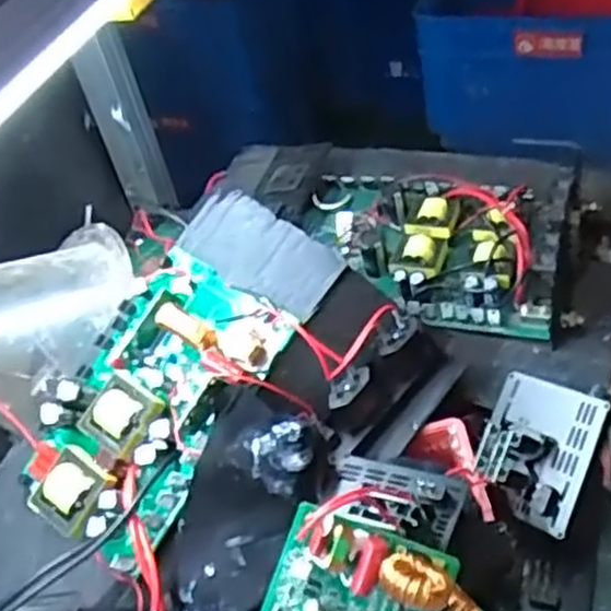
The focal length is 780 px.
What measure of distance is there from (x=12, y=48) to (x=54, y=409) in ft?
0.83

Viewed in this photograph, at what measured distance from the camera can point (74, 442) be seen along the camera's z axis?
0.59 meters

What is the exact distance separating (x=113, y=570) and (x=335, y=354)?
0.21 meters

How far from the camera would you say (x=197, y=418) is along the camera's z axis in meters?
0.55

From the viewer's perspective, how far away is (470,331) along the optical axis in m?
0.68

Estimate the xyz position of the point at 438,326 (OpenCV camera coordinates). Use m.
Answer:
(0.118, 0.018, 0.683)

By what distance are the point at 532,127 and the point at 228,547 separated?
1.38 m

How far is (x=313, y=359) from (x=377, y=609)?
0.19m

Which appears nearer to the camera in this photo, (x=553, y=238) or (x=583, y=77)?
(x=553, y=238)

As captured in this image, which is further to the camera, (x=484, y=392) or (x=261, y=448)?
(x=484, y=392)

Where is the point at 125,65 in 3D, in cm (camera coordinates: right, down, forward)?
(-19.3, -25.9, 83.8)

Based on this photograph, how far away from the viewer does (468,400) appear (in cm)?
64.1

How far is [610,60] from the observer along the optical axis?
1559 mm

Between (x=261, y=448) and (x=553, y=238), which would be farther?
(x=553, y=238)

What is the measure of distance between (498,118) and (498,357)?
1197 mm

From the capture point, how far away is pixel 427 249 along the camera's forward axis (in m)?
0.72

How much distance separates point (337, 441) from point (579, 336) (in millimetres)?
233

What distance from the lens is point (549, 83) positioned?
5.379 feet

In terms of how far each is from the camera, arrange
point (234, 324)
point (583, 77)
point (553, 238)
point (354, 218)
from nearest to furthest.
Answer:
point (234, 324)
point (553, 238)
point (354, 218)
point (583, 77)

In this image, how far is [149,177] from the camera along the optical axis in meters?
0.93

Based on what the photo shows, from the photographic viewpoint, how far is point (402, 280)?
69.5cm

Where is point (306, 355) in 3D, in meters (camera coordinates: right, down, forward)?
(0.001, 0.037, 0.578)

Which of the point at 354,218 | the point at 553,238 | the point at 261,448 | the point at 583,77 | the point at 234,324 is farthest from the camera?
the point at 583,77
